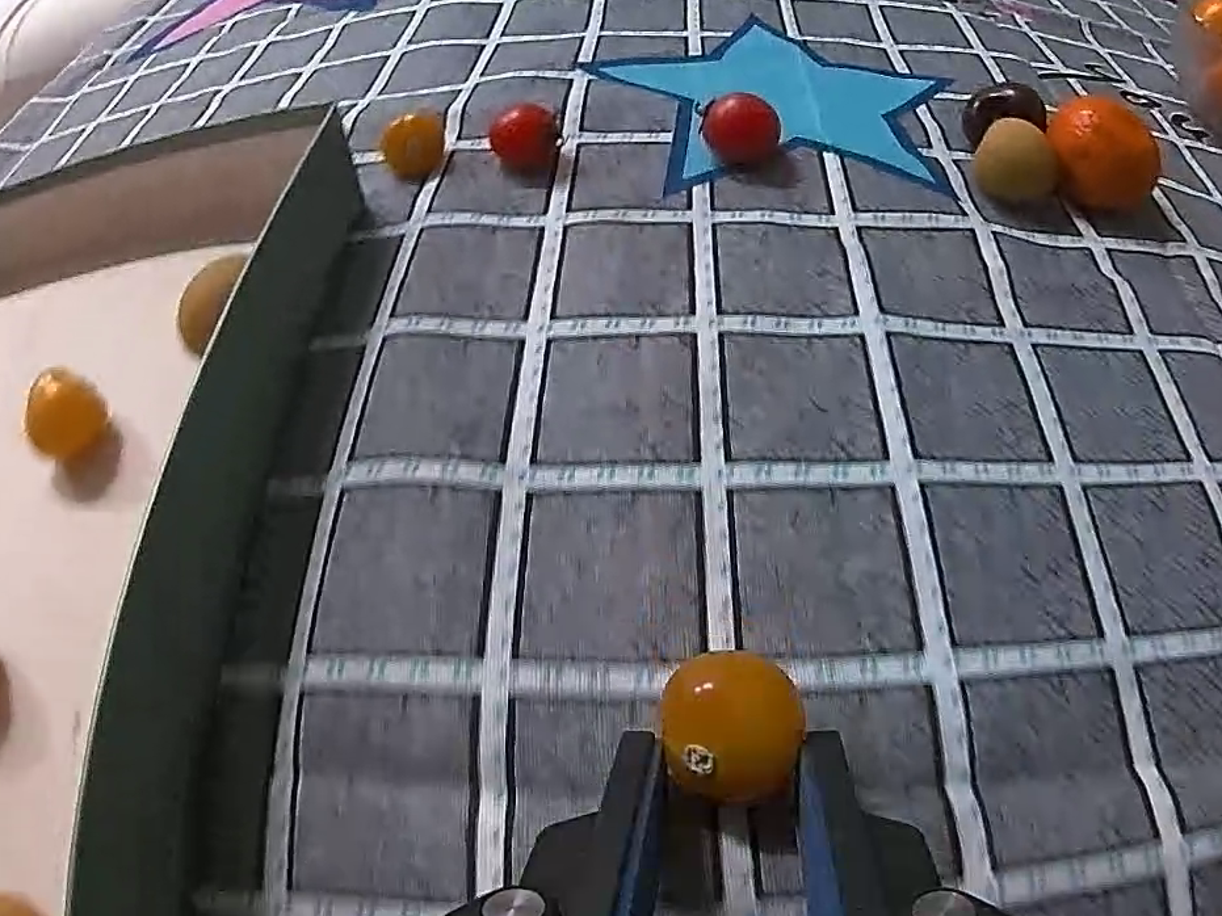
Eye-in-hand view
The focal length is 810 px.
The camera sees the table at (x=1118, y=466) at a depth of 7 inches.
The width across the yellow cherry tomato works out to 1 inch.
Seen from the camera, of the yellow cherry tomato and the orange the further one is the orange.
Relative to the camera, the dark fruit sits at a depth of 9 inches.
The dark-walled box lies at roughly 5 inches from the camera.
